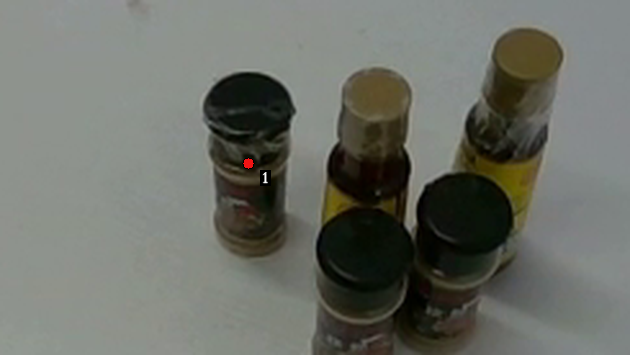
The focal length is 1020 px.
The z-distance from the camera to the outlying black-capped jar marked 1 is 47.1 cm.
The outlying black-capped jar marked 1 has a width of 3.7 cm.
